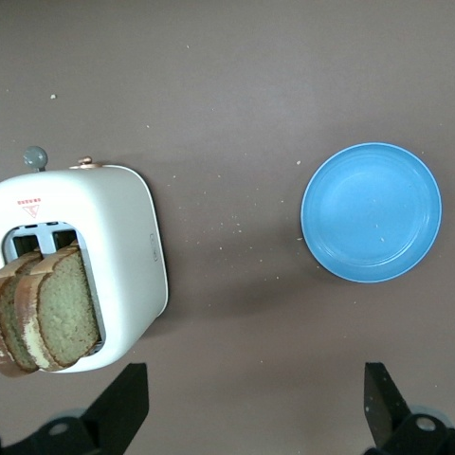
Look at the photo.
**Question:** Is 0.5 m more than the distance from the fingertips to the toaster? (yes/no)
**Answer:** yes

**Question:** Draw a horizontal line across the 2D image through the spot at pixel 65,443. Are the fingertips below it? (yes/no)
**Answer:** no

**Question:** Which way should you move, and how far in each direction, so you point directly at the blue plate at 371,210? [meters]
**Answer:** right 0.140, up 0.060

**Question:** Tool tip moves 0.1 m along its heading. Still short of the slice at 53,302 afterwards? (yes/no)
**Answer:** yes

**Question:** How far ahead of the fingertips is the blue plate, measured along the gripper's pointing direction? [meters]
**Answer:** 0.375

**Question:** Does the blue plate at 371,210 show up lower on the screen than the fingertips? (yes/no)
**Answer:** no

